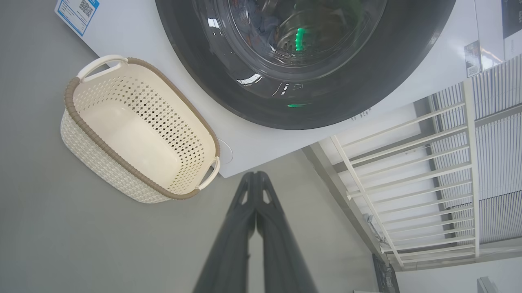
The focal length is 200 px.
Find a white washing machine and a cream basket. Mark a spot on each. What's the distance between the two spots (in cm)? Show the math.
White washing machine: at (292, 68), depth ~ 41.4 cm
Cream basket: at (138, 134), depth ~ 49.7 cm
Gap across the image ~ 39.7 cm
Depth gap = 49.7 - 41.4 = 8.3 cm
Straight-line distance = sqrt(gap across the image**2 + depth gap**2) = sqrt(39.7**2 + 8.3**2) = 40.6 cm
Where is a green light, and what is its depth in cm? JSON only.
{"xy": [301, 31], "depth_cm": 39.7}
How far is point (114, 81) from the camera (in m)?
0.40
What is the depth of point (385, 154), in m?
1.51
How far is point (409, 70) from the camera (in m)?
0.32
